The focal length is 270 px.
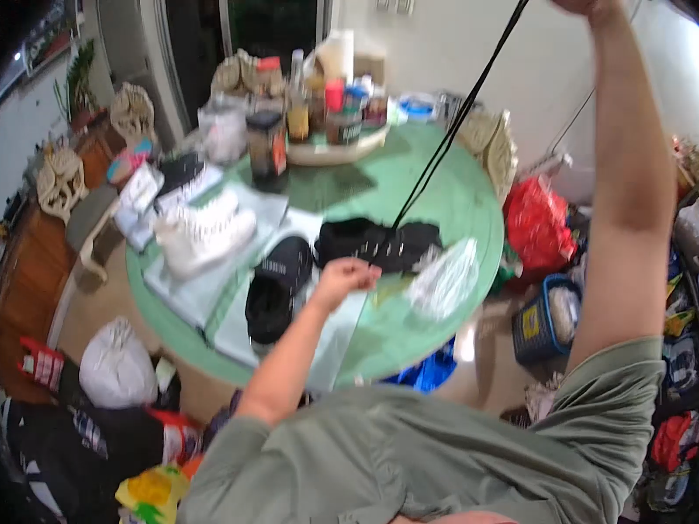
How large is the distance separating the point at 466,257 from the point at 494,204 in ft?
1.061

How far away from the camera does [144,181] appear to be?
1.966 ft

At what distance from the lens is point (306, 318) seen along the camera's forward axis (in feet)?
1.372

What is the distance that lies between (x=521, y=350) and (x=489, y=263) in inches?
34.78

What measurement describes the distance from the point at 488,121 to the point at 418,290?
0.788 metres

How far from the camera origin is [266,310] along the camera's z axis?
1.533 ft

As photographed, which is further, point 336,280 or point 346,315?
point 346,315

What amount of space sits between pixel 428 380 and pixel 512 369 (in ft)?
2.035

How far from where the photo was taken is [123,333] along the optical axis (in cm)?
91.8

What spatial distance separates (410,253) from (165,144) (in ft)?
6.773

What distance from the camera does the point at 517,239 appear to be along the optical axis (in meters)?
1.272

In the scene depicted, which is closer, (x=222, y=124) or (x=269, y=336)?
(x=269, y=336)

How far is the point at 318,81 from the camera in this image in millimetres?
773

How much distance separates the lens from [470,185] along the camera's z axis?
848 mm

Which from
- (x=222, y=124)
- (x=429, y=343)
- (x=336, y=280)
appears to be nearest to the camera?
(x=336, y=280)

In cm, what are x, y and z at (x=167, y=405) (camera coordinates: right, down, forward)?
(-98.4, 74.3, 103.1)

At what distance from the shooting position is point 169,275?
0.598 meters

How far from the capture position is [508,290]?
4.810 feet

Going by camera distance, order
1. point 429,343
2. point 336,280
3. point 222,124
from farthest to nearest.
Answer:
point 222,124 > point 429,343 > point 336,280

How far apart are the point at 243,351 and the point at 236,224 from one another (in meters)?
0.309

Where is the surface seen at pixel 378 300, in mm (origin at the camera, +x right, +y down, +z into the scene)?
(68, 90, 615)

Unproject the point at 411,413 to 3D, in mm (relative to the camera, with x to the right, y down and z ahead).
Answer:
(66, 168, 258)
